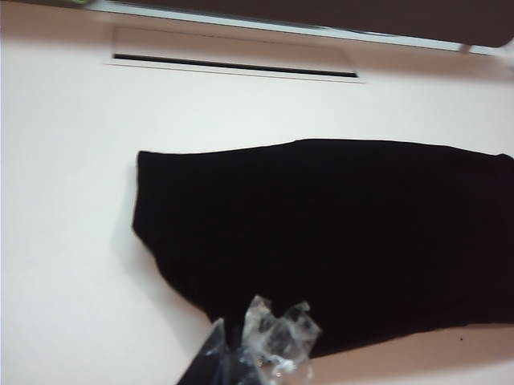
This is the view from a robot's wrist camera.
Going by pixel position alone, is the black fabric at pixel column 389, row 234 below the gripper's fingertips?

No.

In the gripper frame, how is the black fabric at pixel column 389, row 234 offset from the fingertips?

The hand-frame displacement from the fingertips to the black fabric at pixel column 389, row 234 is 126 mm to the right, 122 mm down and 220 mm forward.

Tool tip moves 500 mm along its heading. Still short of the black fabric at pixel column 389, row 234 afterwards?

No

